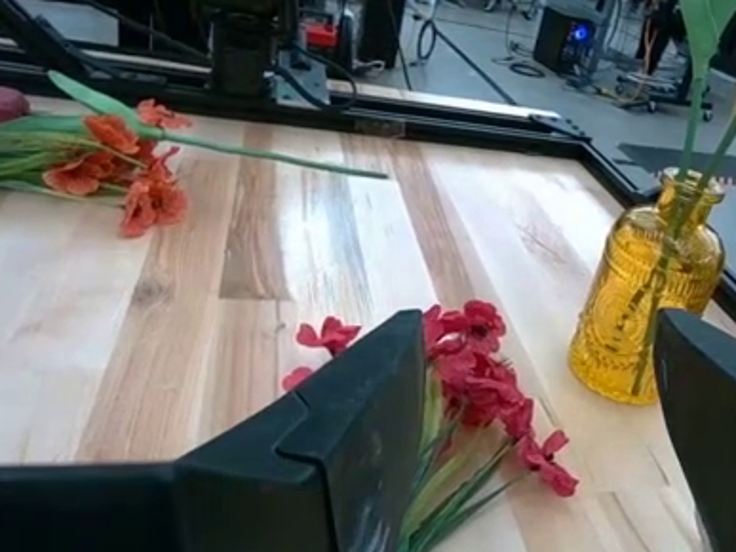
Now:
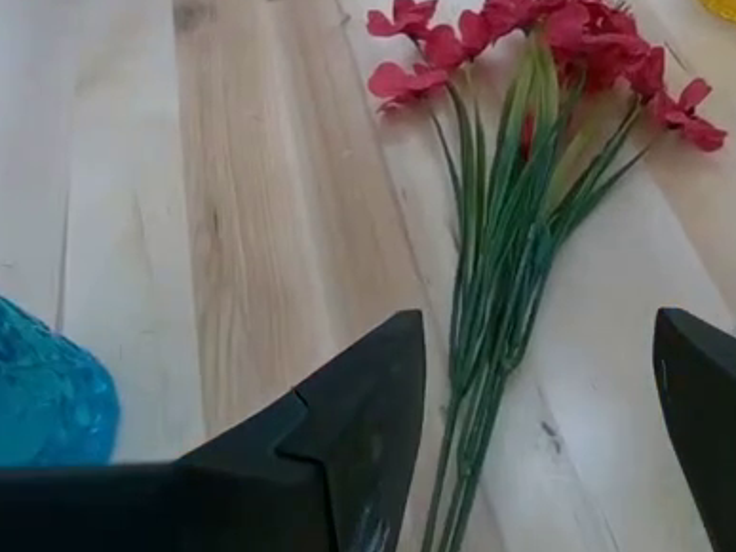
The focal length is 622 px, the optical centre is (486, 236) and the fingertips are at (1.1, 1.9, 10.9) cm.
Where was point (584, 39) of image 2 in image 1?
[468, 379]
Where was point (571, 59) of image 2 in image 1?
[456, 394]
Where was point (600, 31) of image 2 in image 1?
[483, 376]
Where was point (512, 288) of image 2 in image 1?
out of view
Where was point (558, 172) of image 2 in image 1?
[428, 487]
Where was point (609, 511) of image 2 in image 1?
out of view
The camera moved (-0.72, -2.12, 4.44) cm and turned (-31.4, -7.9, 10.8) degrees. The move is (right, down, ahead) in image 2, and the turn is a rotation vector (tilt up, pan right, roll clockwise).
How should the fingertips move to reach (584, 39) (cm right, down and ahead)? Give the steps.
Match in image 1: (468, 379)
Lens distortion: small
With the camera's turn undone = (468, 379) rotated by (31.4, 7.9, -10.8) degrees = (551, 22)
Disparity in x = 551 - 584 = -33 px
Pixels from centre = 551 - 486 = 65 px
Depth = (focal length * move right - pixels from centre * move ahead) / disparity = (622 * (-0.72) - 65 * 4.44) / (-33) = (-447.84 - 288.6) / (-33) = -736.44 / (-33) = 22.3 cm
Right of the camera = (x - centre x) * depth / focal length = (584 - 486) * 22.3 / 622 = 3.5 cm
Down from the camera = (y - centre y) * depth / focal length = (39 - 236) * 22.3 / 622 = -7.1 cm
From the fingertips = (right, down, depth) - fingertips = (3.5, -7.1, 22.3) - (1.1, 1.9, 10.9) = (2.4, -9.0, 11.4) cm
Between the fingers? no
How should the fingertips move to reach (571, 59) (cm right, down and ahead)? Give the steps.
Match in image 1: (456, 394)
Lens distortion: small
With the camera's turn undone = (456, 394) rotated by (31.4, 7.9, -10.8) degrees = (541, 40)
Disparity in x = 541 - 571 = -30 px
Pixels from centre = 541 - 486 = 55 px
Depth = (focal length * move right - pixels from centre * move ahead) / disparity = (622 * (-0.72) - 55 * 4.44) / (-30) = (-447.84 - 244.2) / (-30) = -692.04 / (-30) = 23.1 cm
Right of the camera = (x - centre x) * depth / focal length = (571 - 486) * 23.1 / 622 = 3.2 cm
Down from the camera = (y - centre y) * depth / focal length = (59 - 236) * 23.1 / 622 = -6.6 cm
From the fingertips = (right, down, depth) - fingertips = (3.2, -6.6, 23.1) - (1.1, 1.9, 10.9) = (2.1, -8.5, 12.2) cm
Between the fingers? no
